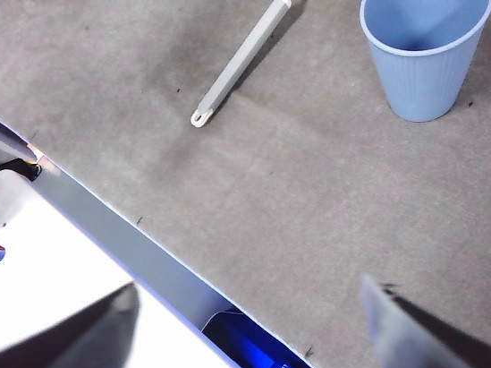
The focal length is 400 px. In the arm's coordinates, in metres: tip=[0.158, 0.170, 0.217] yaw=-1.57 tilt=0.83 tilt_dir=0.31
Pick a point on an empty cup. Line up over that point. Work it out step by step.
Empty cup: pixel (426, 55)
Going straight down, the gripper lands at: (336, 350)
Gap right in the picture ≈ 0.083 m
Gap up in the picture ≈ 0.167 m
Picture right, in the arm's axes = (cos(yaw), sin(yaw)) = (cos(-1.57), sin(-1.57)) = (0.001, -1.000)
Picture up, in the arm's axes = (-sin(yaw), cos(yaw)) = (1.000, 0.001)
Move = gap right × picture right + gap up × picture up = 0.083 × (0.001, -1.000) + 0.167 × (1.000, 0.001) = (0.167, -0.083) m
Target = tip + move = (0.158, 0.170) + (0.167, -0.083) = (0.325, 0.087) m
Distance to move = √(0.167² + (-0.083)²) = 0.186 m
Lined up to begin with (within 0.02 m)? 0.186 ≥ 0.02, so no
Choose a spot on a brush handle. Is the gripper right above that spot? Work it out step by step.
Brush handle: pixel (240, 63)
Going straight down, the gripper lands at: (336, 350)
Gap right in the picture ≈ -0.078 m
Gap up in the picture ≈ 0.290 m
Picture right, in the arm's axes = (cos(yaw), sin(yaw)) = (cos(-1.57), sin(-1.57)) = (0.001, -1.000)
Picture up, in the arm's axes = (-sin(yaw), cos(yaw)) = (1.000, 0.001)
Move = gap right × picture right + gap up × picture up = -0.078 × (0.001, -1.000) + 0.290 × (1.000, 0.001) = (0.290, 0.078) m
Target = tip + move = (0.158, 0.170) + (0.290, 0.078) = (0.448, 0.248) m
Distance to move = √(0.290² + 0.078²) = 0.300 m
Lined up (within 0.02 m)? 0.300 ≥ 0.02, so no
